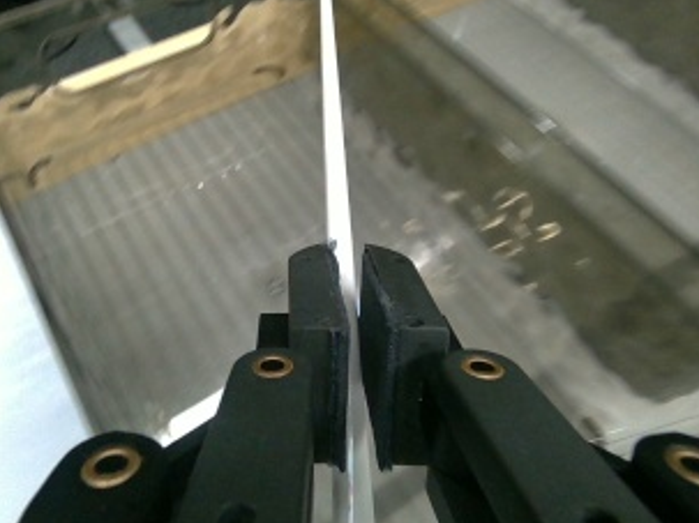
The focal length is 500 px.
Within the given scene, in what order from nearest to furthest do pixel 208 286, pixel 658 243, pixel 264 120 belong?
1. pixel 658 243
2. pixel 208 286
3. pixel 264 120

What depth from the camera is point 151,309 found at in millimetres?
219

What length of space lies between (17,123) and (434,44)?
20.4cm

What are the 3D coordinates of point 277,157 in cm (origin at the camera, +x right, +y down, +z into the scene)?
(-3.9, -5.6, 26.4)

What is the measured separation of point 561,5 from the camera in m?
0.334

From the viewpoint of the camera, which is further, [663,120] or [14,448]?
[663,120]

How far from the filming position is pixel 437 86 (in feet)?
0.677

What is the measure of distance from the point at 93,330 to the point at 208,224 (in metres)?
0.073

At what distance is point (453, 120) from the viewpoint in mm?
212

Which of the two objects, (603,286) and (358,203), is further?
(358,203)

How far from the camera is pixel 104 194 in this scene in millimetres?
245

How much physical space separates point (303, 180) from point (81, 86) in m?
0.123

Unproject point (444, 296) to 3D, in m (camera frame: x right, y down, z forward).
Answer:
(0.042, 0.016, 0.233)

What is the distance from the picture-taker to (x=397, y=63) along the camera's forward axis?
0.217 m

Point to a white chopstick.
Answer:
[333,153]

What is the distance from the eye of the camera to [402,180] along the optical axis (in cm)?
26.3

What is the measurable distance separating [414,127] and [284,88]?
0.304ft

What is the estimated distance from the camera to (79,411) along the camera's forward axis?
0.637 feet
